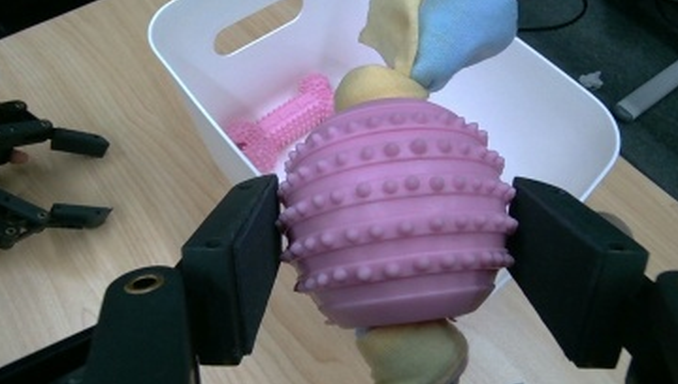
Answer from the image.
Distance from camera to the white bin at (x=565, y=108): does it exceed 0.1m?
yes
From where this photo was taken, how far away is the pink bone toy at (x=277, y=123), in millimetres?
Estimated at 366mm.
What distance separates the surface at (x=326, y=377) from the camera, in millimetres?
Somewhere near 298mm.
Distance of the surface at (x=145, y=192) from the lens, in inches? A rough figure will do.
Maybe 15in.
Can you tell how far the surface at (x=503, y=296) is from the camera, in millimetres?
I'd say 326mm.
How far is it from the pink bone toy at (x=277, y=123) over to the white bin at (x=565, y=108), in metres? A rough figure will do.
About 0.23m, straight-line.
